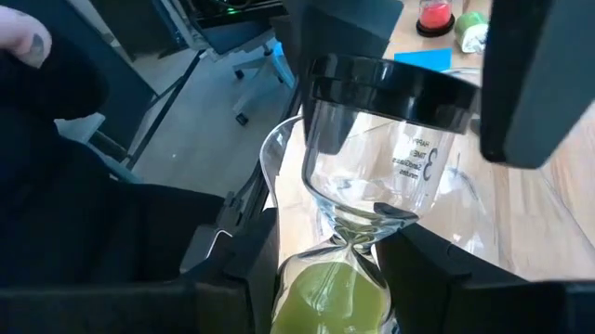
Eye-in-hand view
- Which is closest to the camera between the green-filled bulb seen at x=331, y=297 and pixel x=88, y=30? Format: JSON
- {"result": "green-filled bulb seen at x=331, y=297"}
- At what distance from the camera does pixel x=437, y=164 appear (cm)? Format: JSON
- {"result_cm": 7.4}
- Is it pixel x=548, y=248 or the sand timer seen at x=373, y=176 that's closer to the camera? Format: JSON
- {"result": "sand timer seen at x=373, y=176"}
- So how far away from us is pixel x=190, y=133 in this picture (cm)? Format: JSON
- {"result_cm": 172.7}
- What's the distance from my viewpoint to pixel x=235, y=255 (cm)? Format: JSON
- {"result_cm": 6.9}
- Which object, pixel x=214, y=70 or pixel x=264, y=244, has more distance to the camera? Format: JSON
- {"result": "pixel x=214, y=70"}
